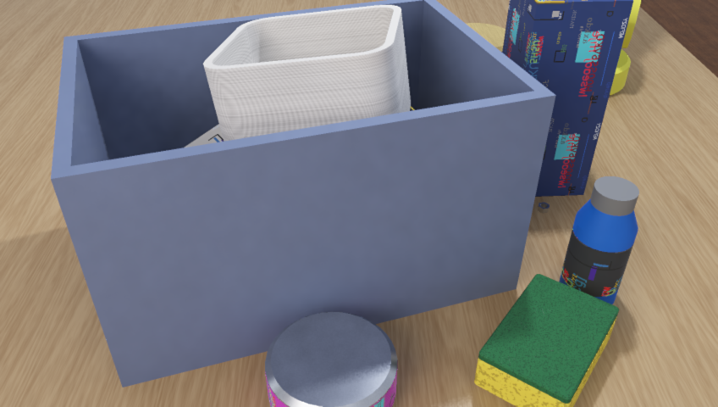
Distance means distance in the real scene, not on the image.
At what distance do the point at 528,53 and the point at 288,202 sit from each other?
0.255 meters

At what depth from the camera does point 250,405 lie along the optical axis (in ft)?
1.380

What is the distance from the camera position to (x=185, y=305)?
1.340 feet

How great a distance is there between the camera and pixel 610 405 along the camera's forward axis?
0.421m

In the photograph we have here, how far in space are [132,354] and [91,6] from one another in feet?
2.578

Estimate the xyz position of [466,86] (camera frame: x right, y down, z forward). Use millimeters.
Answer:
(85, -92, 503)

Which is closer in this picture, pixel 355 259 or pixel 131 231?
pixel 131 231

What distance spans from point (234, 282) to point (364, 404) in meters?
0.112

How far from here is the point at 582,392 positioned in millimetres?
430

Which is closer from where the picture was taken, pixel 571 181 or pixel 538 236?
pixel 538 236

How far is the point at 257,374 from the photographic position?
0.441 m

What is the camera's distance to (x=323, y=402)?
0.381m

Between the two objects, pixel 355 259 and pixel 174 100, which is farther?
pixel 174 100

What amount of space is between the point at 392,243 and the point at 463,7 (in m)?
0.694

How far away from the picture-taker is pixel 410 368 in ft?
1.461

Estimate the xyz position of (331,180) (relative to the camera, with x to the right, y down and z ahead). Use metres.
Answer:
(-0.017, -0.014, 0.389)

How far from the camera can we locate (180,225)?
14.67 inches
